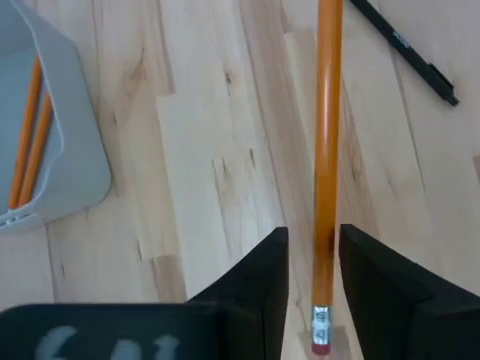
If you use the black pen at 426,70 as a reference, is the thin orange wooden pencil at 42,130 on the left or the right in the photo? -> left
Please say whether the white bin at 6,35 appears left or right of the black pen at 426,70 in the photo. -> left
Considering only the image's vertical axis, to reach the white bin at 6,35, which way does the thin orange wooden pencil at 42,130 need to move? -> up
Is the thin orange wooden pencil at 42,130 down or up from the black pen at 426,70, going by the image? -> down
